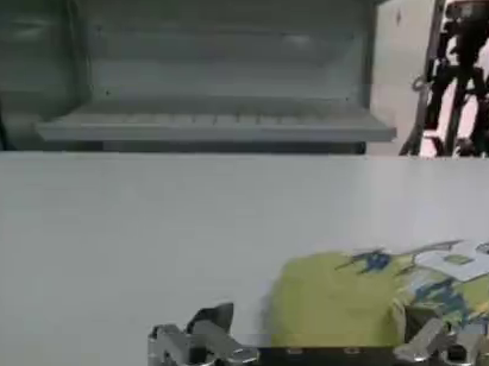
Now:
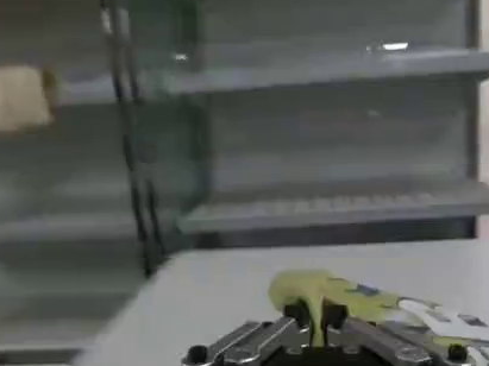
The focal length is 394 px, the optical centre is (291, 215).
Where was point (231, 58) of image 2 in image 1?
out of view
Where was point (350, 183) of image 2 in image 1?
[242, 102]
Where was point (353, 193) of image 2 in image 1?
[241, 112]
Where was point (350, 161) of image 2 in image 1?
[244, 78]
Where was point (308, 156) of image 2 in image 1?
[199, 69]
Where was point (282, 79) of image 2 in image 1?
out of view
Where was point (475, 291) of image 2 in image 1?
[280, 200]
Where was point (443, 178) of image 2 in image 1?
[335, 105]
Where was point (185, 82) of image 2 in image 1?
out of view
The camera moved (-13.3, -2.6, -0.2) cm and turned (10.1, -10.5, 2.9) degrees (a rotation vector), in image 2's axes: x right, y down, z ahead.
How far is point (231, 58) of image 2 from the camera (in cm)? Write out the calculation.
In image 1: out of view, so can't triangulate
Depth ≈ 133.6 cm
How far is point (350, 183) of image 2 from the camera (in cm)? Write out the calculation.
In image 1: (242, 102)
Lens distortion: small
Without the rotation = (242, 102) rotated by (-10.1, 10.5, -2.9) degrees = (311, 176)
Disparity in x = 311 − 350 = -39 px
Pixels from centre = 311 − 291 = 20 px
Depth = (focal length × move right − pixels from centre × move ahead) / disparity = (394 × (-13.3) − 20 × (-0.2)) / (-39) = (-5240.2 − (-4)) / (-39) = -5236.2 / (-39) = 134.3 cm
